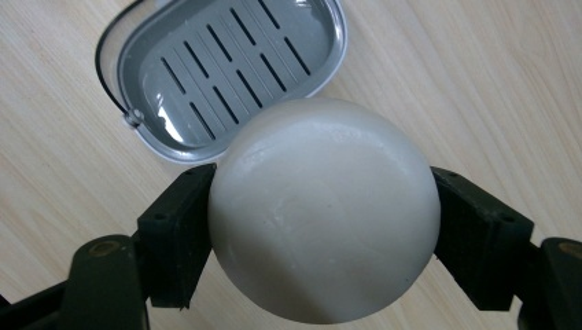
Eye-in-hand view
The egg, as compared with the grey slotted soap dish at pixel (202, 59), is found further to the right in the image.
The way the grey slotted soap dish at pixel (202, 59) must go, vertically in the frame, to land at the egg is down.
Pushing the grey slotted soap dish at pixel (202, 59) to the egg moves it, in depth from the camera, closer
